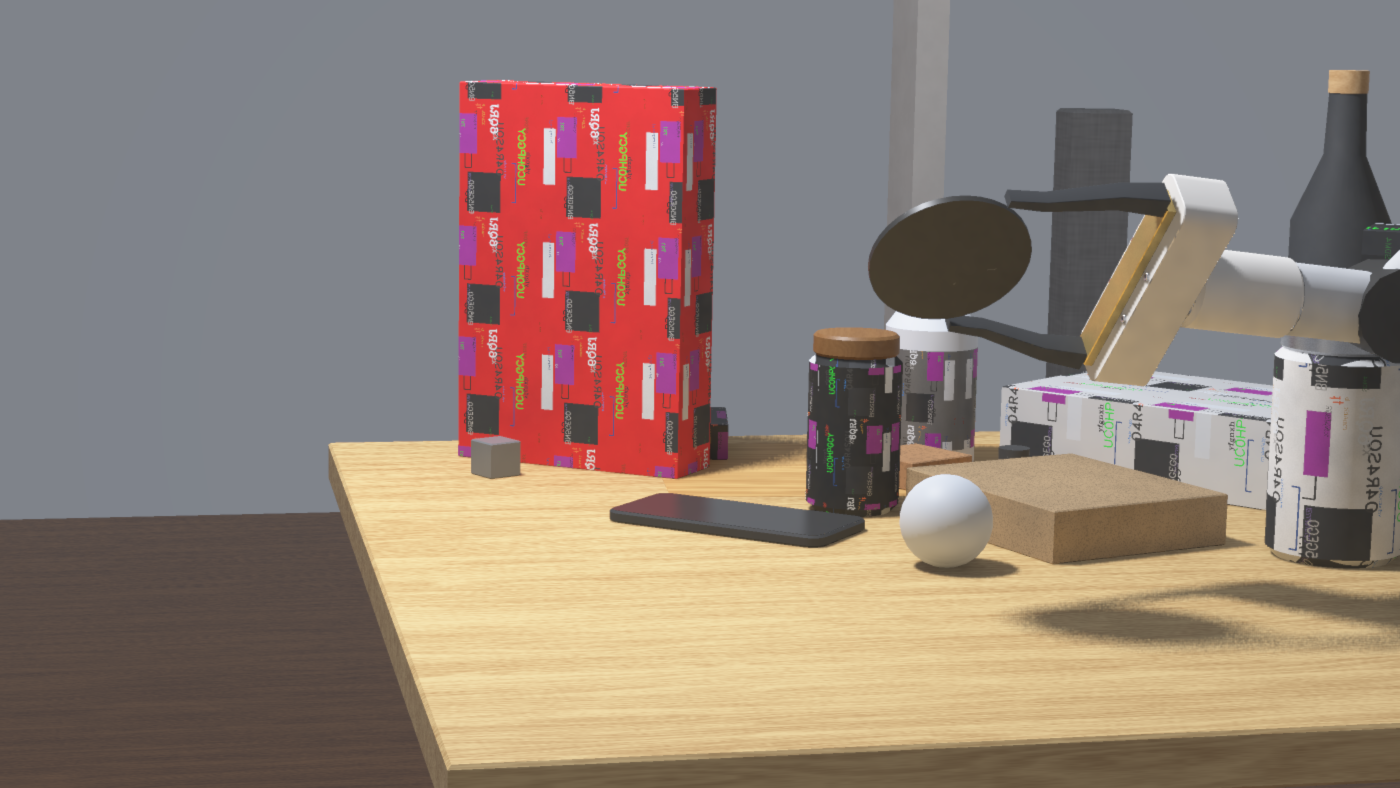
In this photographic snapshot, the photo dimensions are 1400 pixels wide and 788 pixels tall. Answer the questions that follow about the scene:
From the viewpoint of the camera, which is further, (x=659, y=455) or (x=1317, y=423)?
(x=659, y=455)

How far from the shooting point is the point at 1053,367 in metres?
3.140

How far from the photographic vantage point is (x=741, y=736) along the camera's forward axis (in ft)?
3.848

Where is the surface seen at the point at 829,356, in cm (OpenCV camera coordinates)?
(8.7, -2.5, 168.0)

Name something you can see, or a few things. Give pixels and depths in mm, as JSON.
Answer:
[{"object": "coaster", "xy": [949, 257], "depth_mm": 1405}]

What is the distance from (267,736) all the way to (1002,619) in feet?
10.140

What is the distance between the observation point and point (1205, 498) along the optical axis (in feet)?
5.275

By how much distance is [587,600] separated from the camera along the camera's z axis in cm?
143.7

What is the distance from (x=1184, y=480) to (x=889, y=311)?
160.6 cm

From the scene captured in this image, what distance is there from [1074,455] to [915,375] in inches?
6.31

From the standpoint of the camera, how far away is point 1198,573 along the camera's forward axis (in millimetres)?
1538

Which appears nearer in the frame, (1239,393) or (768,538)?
(768,538)

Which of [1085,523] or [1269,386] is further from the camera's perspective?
[1269,386]

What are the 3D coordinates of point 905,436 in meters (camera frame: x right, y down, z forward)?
(0.154, 0.032, 1.869)

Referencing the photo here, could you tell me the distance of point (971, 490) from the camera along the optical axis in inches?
59.95

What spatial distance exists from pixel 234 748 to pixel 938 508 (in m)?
2.943

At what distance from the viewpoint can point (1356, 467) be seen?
60.79 inches

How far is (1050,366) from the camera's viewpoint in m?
3.151
